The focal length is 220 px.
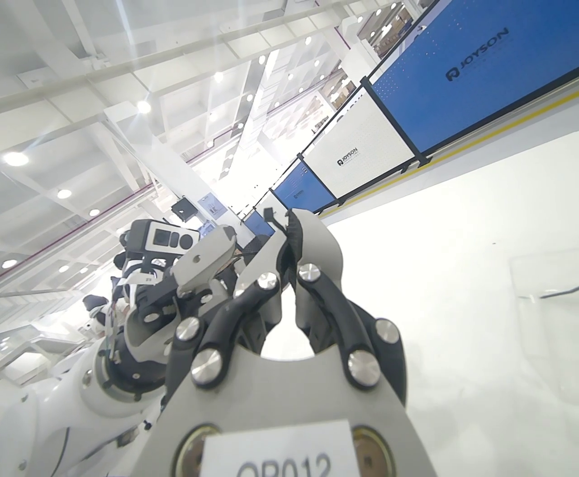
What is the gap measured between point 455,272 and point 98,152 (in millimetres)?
7349

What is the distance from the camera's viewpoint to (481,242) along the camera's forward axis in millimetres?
265

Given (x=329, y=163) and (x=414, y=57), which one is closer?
(x=414, y=57)

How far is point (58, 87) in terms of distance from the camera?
383.6 centimetres

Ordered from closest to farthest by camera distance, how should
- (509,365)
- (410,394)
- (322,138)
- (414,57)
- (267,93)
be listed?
(509,365) < (410,394) < (414,57) < (322,138) < (267,93)

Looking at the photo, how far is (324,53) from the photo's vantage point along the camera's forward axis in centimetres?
720.2

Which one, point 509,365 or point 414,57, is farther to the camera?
point 414,57

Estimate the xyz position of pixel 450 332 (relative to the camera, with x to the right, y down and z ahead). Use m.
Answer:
(0.165, 0.108, 0.213)

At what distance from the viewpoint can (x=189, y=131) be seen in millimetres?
6413

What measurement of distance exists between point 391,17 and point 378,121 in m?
8.254

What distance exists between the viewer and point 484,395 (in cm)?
15.9

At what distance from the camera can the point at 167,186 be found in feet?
16.378

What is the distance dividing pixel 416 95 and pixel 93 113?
574.8 cm

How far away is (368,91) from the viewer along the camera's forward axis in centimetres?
202.3

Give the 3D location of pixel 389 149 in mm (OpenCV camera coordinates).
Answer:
(1093, -894, 2292)

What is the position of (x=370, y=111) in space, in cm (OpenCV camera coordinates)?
(82.4, -123.6, 213.2)

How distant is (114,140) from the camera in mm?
5047

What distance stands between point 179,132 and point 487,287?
24.883 feet

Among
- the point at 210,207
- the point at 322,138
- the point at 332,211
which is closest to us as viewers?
the point at 322,138

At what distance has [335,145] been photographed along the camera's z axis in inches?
102.95

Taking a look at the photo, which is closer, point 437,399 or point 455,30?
point 437,399

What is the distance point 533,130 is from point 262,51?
6.662 m

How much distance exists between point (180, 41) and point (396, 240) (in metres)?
7.198
